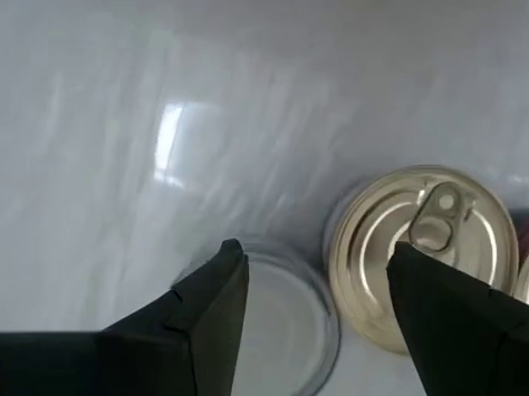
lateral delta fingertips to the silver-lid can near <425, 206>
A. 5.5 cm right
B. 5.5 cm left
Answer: A
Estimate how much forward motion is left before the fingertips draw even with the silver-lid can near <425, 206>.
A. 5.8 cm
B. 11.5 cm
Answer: A
